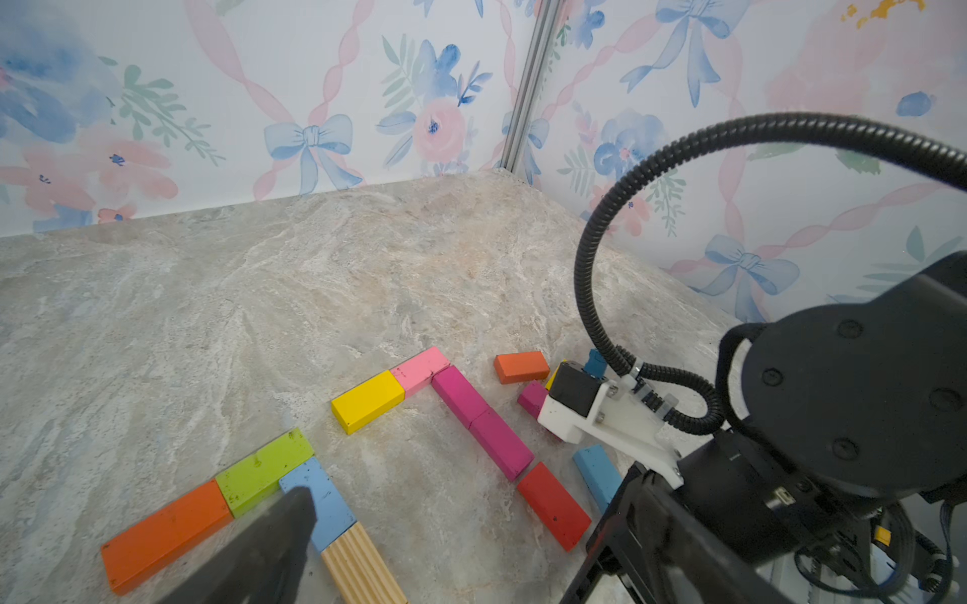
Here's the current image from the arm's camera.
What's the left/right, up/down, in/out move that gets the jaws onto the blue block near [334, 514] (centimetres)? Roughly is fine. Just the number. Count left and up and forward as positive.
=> [10, -14, 9]
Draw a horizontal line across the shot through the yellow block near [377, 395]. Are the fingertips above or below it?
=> below
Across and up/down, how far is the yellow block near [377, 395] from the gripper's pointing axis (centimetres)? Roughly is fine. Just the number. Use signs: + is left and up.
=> [9, -12]
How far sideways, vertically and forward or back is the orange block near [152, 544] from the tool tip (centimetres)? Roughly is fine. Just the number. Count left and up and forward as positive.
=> [20, -13, 6]
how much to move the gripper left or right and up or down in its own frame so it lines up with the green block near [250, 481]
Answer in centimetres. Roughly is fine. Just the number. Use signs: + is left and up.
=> [16, -13]
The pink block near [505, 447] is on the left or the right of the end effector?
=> right
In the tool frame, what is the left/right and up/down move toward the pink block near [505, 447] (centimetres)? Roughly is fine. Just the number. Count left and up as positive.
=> [-3, -16]
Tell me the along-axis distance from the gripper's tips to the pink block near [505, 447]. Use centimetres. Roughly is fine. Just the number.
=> 16
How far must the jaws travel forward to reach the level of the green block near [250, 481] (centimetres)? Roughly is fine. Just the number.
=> 10
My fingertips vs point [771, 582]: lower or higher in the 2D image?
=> higher
